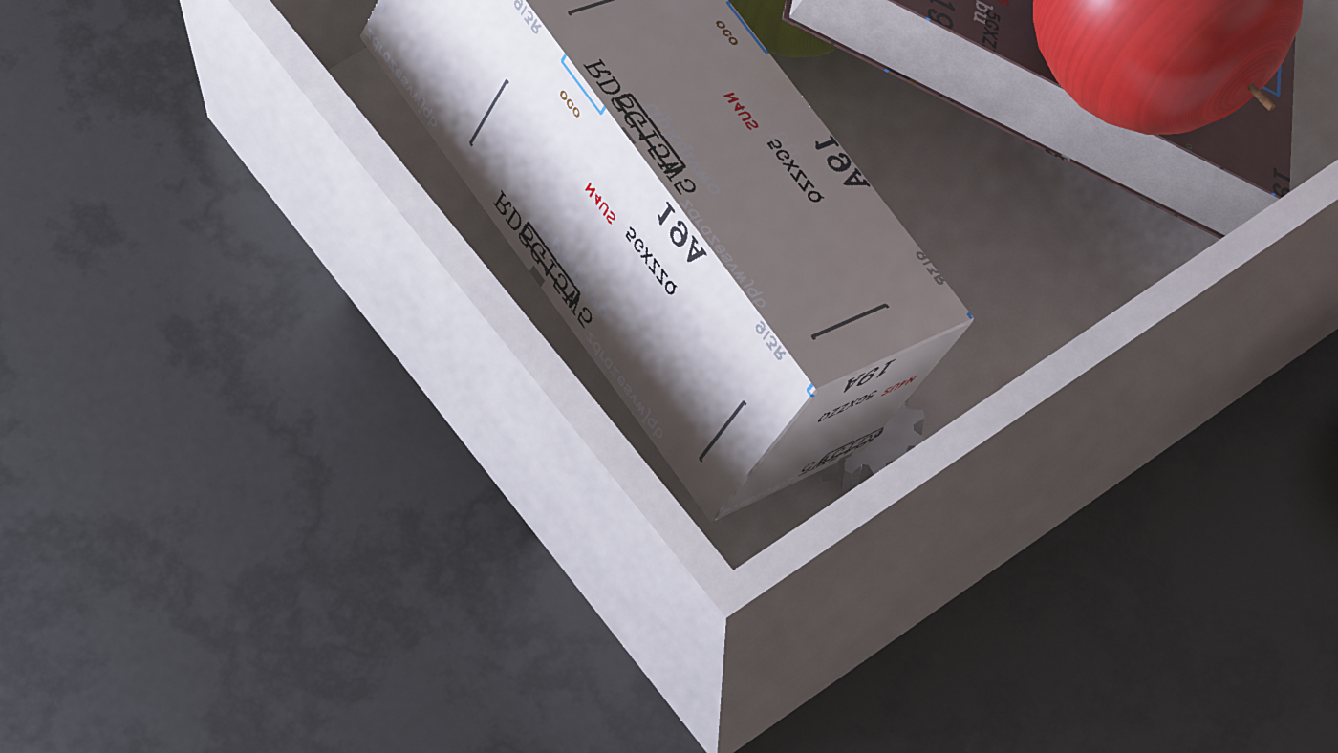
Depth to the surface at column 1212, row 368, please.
Approx. 94.4 cm
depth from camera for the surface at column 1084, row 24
Approx. 89.2 cm
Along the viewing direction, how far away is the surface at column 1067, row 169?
Approx. 103.0 cm
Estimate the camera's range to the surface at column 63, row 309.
Approx. 100.5 cm
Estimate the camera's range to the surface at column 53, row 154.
Approx. 103.3 cm
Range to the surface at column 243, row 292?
Approx. 100.8 cm
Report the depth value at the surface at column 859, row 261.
Approx. 89.7 cm
